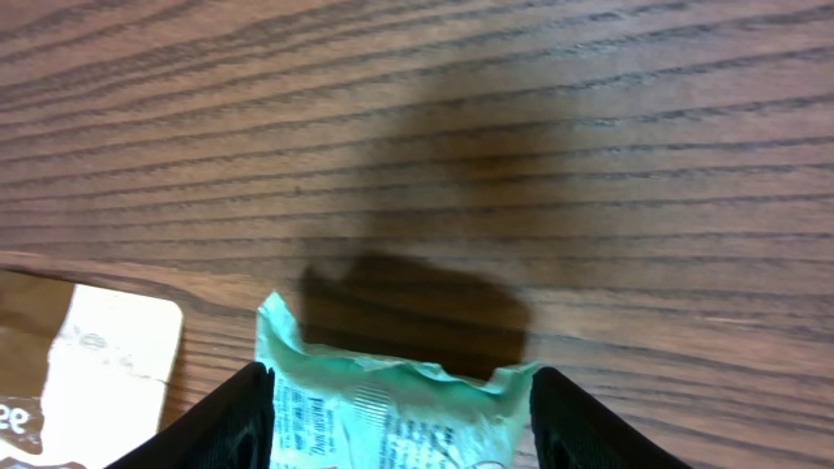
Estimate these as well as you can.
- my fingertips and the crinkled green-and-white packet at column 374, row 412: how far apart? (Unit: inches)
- about 0.6in
